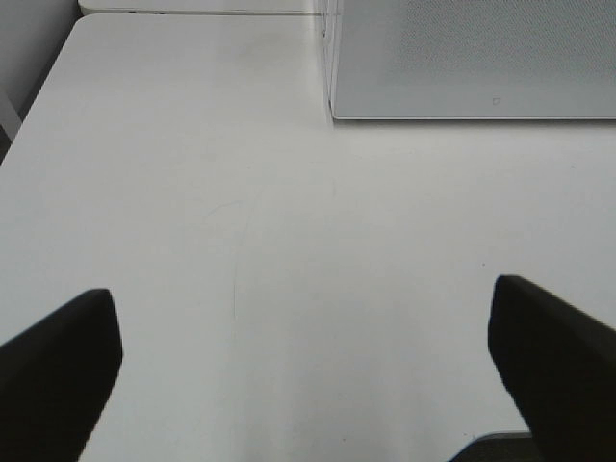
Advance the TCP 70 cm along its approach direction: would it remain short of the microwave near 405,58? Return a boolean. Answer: false
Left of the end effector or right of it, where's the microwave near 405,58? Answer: right
